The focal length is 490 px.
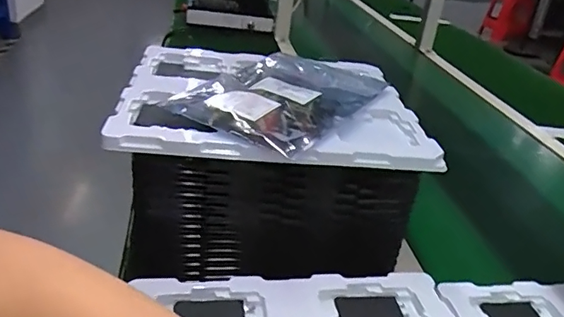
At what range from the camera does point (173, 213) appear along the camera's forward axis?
1.595ft

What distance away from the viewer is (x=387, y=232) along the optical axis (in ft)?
1.695

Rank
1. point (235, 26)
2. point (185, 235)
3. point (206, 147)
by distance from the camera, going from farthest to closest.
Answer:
1. point (235, 26)
2. point (185, 235)
3. point (206, 147)

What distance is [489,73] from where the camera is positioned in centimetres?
176.0

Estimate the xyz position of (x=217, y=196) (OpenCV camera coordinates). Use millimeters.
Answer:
(-61, 36, 470)

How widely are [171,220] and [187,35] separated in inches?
32.38

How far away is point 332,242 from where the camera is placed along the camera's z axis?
1.708 feet

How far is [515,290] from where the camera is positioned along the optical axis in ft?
1.666

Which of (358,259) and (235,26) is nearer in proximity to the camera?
(358,259)

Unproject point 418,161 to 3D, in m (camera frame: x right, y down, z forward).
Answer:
(0.131, 0.003, 0.471)

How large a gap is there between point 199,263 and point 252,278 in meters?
0.094

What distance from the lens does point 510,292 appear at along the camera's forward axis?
0.506m

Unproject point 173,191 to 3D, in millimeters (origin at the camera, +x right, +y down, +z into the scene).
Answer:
(-103, 31, 466)

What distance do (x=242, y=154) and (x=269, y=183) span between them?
4.4 cm

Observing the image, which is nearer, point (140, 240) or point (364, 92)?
point (140, 240)

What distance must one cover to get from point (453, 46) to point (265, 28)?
76.2 cm

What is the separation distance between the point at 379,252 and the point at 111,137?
29.7 centimetres

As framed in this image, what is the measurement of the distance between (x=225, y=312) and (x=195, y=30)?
941mm

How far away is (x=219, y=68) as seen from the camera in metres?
0.621

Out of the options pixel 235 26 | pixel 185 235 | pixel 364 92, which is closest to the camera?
pixel 185 235

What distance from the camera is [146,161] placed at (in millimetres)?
445

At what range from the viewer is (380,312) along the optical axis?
43.6 cm

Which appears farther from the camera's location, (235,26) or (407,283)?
(235,26)
